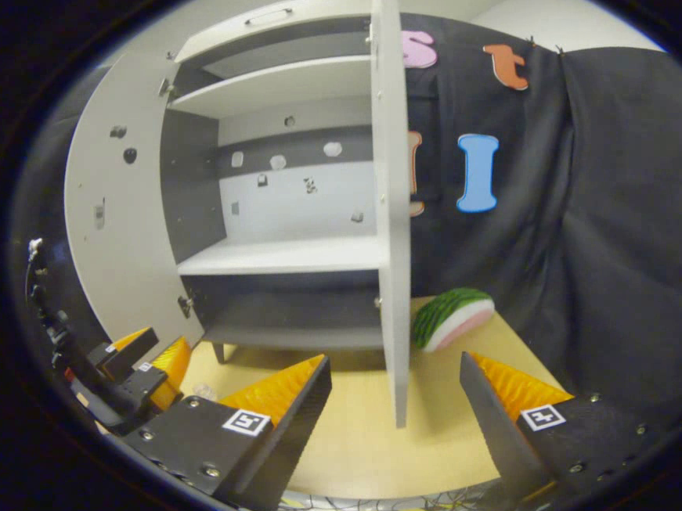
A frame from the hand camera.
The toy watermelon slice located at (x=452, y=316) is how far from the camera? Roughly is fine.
56 centimeters
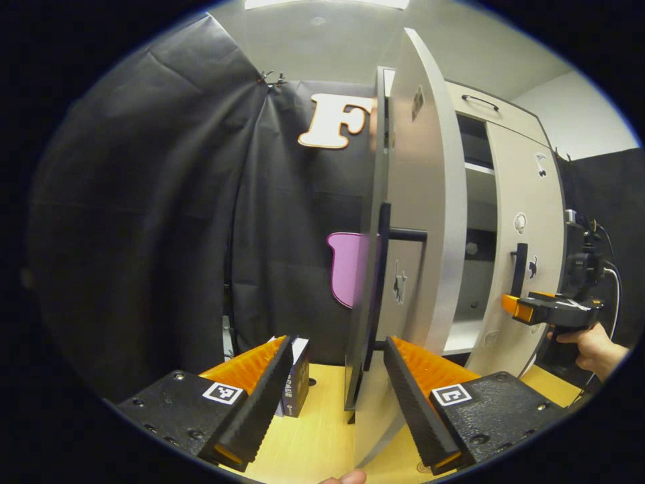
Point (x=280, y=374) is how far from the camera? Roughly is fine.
10 centimeters
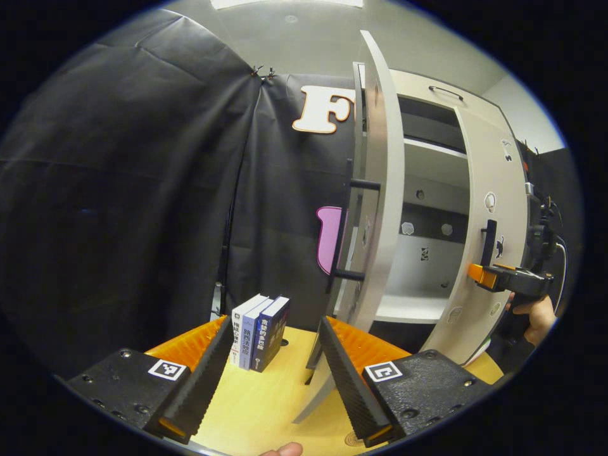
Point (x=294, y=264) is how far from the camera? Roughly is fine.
76 centimeters
